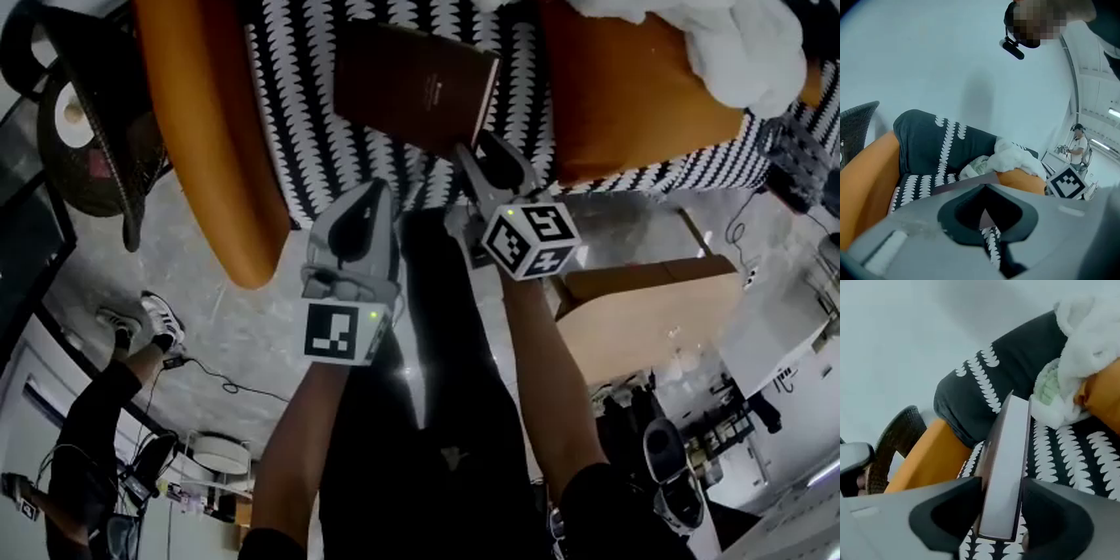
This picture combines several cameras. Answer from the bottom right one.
**What's the camera's distance to the point at (927, 374)?**
550 mm

**Between the point at (923, 463) and the point at (1069, 321), what's the distance?**
571 mm

**Has the point at (1032, 422) got more than 200 mm of space between it and the camera?**
Yes

**Give me the direct distance from the point at (1074, 356) to the point at (927, 374).**
572 mm

**The point at (1069, 321) is how far from the camera?**
201 mm

